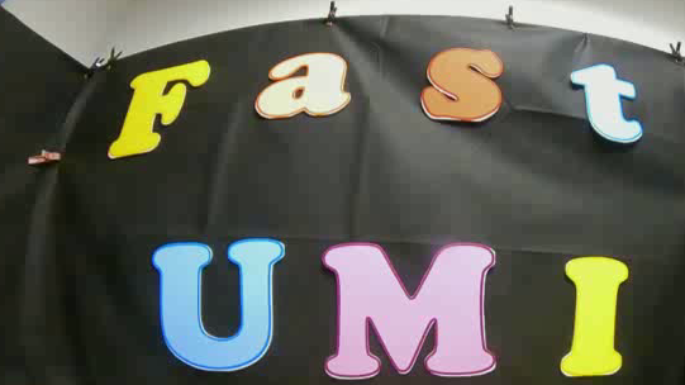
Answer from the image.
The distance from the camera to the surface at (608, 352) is 70.0 cm.
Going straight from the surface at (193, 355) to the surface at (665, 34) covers 180.7 cm.
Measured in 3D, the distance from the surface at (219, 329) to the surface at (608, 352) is 87.3 cm.
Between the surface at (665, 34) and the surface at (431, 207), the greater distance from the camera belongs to the surface at (665, 34).
